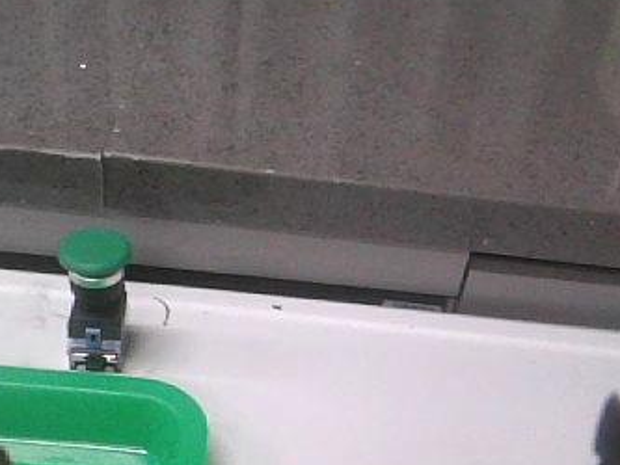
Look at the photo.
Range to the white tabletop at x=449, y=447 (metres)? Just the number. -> 0.493
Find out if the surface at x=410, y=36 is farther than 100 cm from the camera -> No
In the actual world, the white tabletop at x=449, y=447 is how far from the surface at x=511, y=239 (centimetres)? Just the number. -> 13.2
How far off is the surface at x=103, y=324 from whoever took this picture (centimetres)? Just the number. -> 49.4
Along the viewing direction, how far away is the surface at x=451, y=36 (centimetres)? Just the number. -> 72.9
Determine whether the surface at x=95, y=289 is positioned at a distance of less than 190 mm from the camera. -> No
